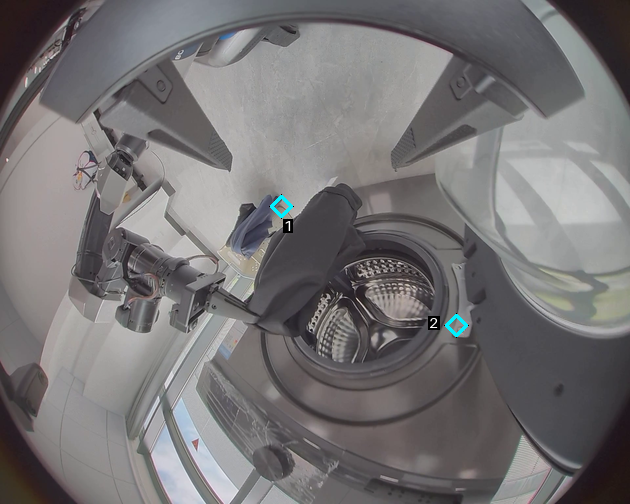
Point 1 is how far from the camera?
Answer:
about 94.2 centimeters
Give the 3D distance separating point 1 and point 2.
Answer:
about 92.8 centimeters
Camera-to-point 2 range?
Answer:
about 18.8 centimeters
